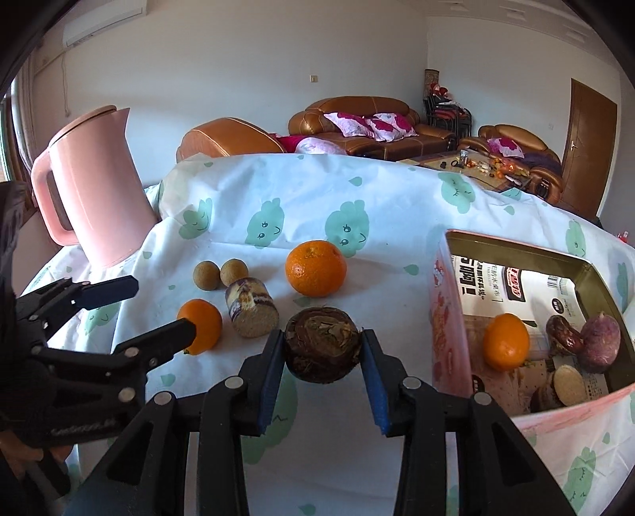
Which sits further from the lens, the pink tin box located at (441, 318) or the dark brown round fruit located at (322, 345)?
the pink tin box
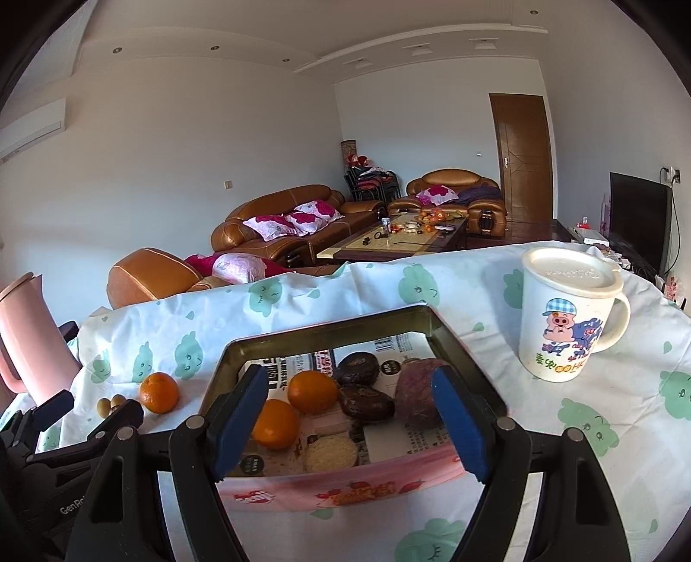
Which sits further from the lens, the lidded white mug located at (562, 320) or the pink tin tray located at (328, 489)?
the lidded white mug
